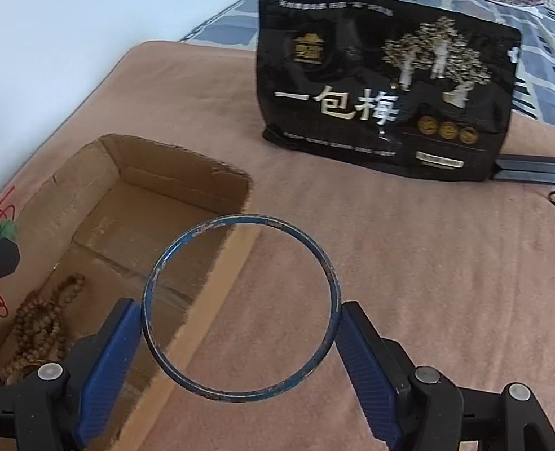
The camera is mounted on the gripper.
Say the depth of pixel (485, 414). Tell me briefly.
Answer: 6.4 cm, roughly.
Say the depth of pixel (316, 415). Tell me briefly.
Answer: 20.2 cm, roughly.
Say the depth of pixel (514, 268). Tell me briefly.
Answer: 24.8 cm, roughly.
Say the depth of pixel (92, 3). Tell me briefly.
Answer: 36.6 cm, roughly.
Say the depth of pixel (8, 289). Tell me briefly.
Answer: 22.4 cm, roughly.
Say the depth of pixel (459, 196). Tell me briefly.
Answer: 29.5 cm, roughly.
Estimate depth: pixel (30, 207). Tell me briefly.
Answer: Roughly 23.6 cm from the viewpoint.
